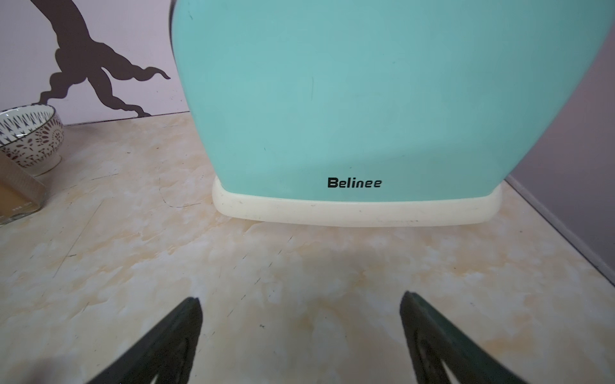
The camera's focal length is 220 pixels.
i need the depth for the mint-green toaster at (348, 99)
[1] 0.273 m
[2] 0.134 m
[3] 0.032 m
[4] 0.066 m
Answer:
2
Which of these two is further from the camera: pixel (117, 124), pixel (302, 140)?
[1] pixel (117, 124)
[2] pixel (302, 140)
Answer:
1
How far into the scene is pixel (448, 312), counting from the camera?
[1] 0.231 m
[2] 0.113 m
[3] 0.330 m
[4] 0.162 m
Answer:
4
